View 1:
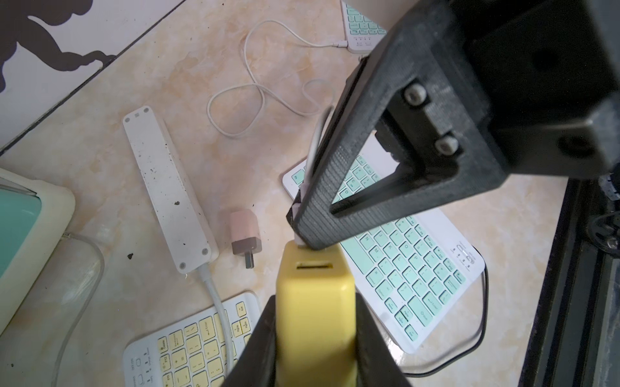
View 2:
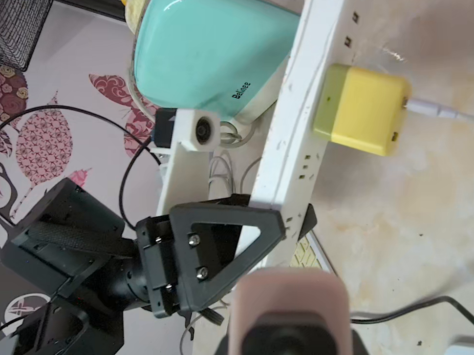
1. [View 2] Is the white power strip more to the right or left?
right
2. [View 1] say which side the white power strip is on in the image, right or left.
left
